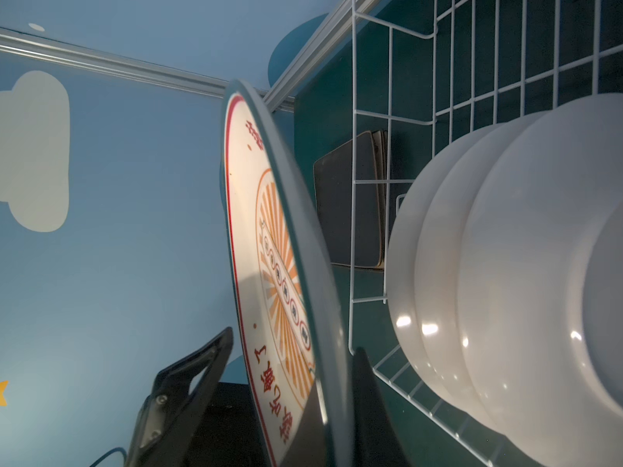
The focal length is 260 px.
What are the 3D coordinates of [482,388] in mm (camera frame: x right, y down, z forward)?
(87, 73, 129)

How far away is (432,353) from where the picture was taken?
0.148m

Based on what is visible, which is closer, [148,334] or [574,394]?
[574,394]

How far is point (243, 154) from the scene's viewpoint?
0.169m

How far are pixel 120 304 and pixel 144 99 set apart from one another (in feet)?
1.546

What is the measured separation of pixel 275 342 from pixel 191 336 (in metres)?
0.684

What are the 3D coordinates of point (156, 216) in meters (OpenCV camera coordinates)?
(-0.391, -0.042, 0.710)

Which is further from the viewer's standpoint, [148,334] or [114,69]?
[148,334]

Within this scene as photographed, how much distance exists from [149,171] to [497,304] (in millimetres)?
778

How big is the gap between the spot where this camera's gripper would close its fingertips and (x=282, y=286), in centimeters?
7.0

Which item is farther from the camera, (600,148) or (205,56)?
(205,56)

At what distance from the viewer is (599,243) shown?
10.7cm

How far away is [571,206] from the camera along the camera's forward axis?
0.108 meters

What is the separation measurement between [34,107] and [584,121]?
0.881 m

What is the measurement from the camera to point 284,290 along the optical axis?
0.160 metres

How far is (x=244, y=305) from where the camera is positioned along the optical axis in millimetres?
222

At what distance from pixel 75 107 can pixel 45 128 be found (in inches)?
2.76

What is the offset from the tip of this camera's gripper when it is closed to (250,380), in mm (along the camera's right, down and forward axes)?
(-57, 61, 120)

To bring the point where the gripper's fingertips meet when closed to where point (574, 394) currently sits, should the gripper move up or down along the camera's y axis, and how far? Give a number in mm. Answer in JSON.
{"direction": "down", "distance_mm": 26}

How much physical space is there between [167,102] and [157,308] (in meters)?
0.493

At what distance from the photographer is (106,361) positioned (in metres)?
0.693

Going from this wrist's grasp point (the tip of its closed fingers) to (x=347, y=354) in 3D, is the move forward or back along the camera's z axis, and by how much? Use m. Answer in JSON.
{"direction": "back", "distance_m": 0.024}

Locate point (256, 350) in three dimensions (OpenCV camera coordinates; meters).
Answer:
(-0.041, 0.083, 0.210)

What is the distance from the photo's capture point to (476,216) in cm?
12.0

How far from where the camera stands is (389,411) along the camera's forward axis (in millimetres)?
437

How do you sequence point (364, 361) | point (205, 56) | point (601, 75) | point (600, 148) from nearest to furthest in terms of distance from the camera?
1. point (364, 361)
2. point (600, 148)
3. point (601, 75)
4. point (205, 56)

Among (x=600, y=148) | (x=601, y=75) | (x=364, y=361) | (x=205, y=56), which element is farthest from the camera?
(x=205, y=56)
